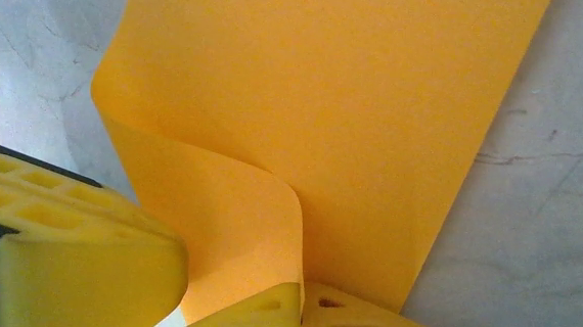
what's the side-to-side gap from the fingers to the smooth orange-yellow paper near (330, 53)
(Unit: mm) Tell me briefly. From here, 5 mm right.
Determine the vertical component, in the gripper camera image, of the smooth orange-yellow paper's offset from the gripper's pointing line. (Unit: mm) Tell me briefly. Target offset 56 mm up.
